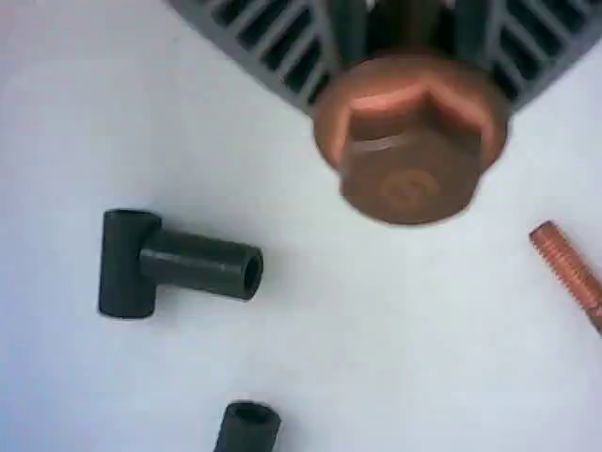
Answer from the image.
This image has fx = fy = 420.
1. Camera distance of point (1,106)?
About 25.0 cm from the camera.
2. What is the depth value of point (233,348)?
Maybe 26.0 cm.
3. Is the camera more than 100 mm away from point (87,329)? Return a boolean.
true
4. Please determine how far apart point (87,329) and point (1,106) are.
Close to 14.0 cm.
